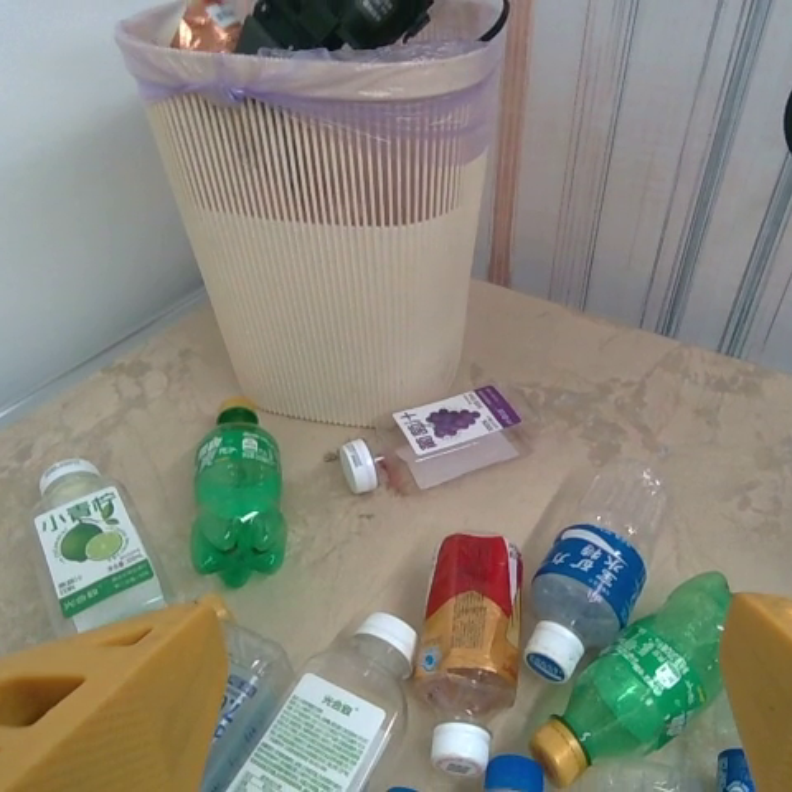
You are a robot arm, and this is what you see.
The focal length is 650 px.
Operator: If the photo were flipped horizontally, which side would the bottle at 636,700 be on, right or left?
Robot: left
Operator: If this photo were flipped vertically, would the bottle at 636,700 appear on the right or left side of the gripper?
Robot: right
